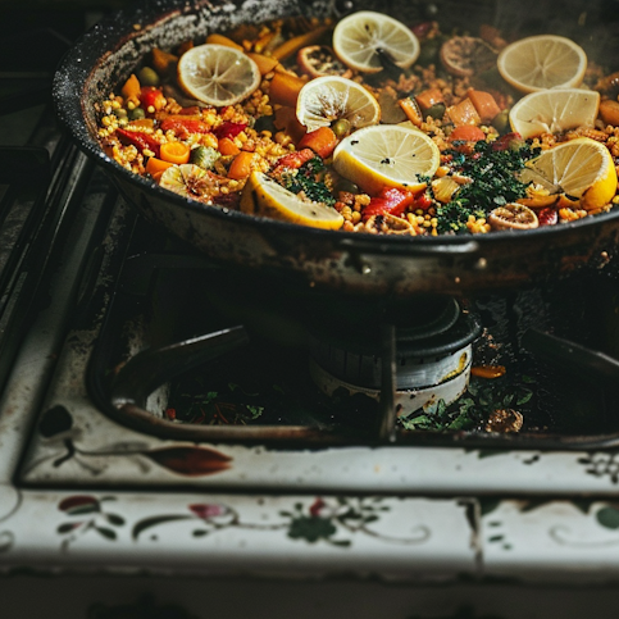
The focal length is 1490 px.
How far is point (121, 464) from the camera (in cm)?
65.7
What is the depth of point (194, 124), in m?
0.847
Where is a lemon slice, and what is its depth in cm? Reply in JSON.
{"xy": [387, 158], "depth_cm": 80.9}
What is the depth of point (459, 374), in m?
0.752
